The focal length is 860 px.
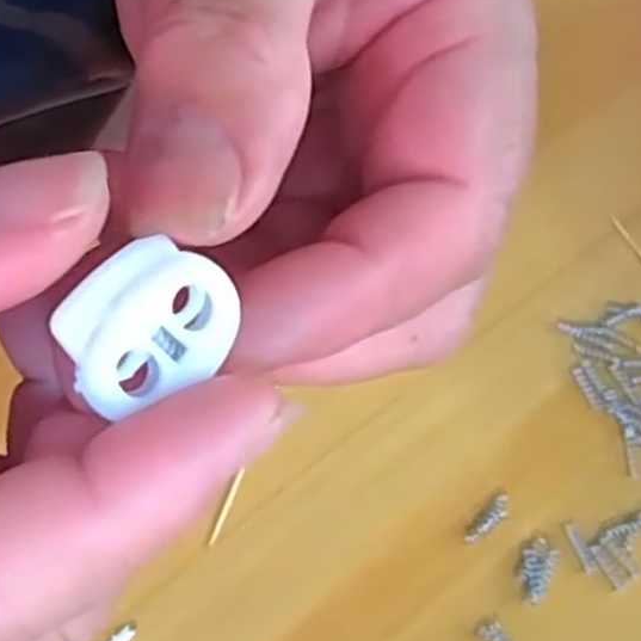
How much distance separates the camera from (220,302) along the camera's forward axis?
102 millimetres

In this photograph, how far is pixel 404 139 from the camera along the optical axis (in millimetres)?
119

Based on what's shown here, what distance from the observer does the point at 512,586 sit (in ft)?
0.707

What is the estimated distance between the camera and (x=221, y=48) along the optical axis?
10.6cm

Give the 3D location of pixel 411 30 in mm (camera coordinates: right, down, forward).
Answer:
(12, -41, 125)

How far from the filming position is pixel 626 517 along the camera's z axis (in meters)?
0.227

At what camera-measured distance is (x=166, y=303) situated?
99mm

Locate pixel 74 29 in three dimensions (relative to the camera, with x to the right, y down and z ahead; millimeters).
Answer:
(-54, -64, 179)

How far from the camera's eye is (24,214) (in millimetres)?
91

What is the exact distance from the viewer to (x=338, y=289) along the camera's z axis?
4.24 inches

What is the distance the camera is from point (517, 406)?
234 millimetres
